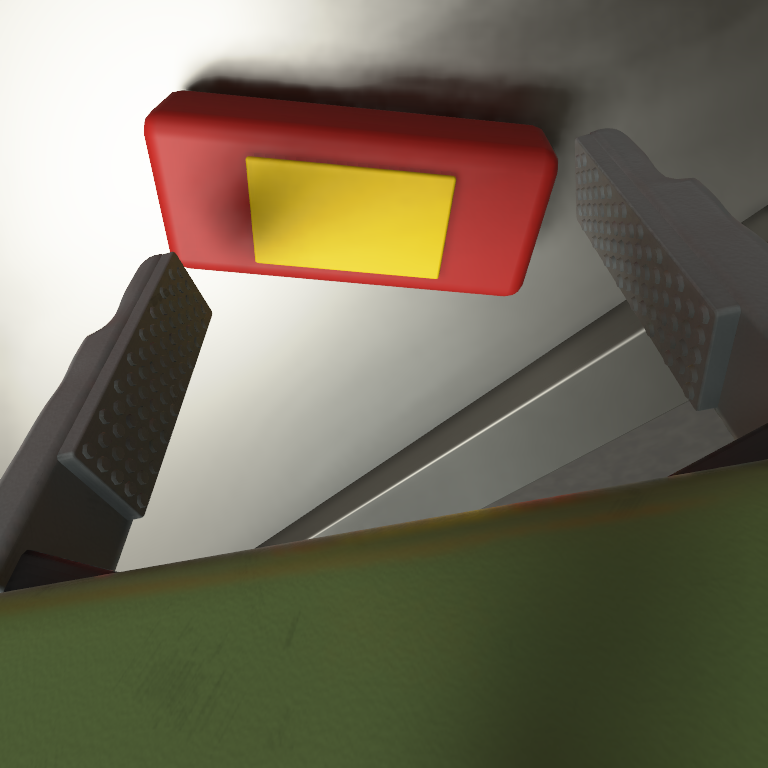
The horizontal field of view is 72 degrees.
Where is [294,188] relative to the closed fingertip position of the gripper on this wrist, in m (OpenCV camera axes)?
(-0.023, -0.017, 0.013)

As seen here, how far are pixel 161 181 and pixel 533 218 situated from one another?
11.1 cm

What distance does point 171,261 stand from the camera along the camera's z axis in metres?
0.14

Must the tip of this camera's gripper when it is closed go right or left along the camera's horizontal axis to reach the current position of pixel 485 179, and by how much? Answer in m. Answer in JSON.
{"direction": "right", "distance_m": 0.032}

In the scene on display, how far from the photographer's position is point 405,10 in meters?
0.15

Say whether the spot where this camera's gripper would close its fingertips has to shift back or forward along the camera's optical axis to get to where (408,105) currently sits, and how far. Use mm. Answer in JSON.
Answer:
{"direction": "forward", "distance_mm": 26}

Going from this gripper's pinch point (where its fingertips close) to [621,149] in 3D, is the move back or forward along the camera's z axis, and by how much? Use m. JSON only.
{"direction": "back", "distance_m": 0.028}

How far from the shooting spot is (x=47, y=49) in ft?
0.52

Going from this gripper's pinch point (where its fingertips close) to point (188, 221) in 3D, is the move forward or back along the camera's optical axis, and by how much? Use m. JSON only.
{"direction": "forward", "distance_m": 0.023}

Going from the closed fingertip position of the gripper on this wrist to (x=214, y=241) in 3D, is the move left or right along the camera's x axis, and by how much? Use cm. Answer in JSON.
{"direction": "left", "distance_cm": 5.1}

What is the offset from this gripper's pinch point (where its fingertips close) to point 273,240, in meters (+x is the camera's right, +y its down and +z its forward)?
(-0.032, -0.005, 0.024)

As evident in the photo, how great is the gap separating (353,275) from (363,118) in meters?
0.05

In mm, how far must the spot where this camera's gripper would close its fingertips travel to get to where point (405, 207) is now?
22

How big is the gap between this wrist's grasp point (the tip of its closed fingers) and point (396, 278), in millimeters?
36

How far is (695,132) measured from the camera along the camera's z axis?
0.555 feet

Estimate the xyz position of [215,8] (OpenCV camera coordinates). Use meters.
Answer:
(-0.048, -0.107, 0.151)

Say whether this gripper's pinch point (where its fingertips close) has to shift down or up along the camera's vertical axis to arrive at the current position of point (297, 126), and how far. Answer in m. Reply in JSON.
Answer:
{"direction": "up", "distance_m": 0.032}

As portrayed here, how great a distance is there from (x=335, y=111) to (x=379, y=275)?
5.0 centimetres

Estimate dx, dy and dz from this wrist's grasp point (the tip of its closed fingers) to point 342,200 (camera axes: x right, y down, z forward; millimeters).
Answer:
(-9, -14, 15)

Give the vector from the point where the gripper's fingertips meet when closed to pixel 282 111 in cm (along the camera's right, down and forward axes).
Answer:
(-2.7, -4.0, 1.3)
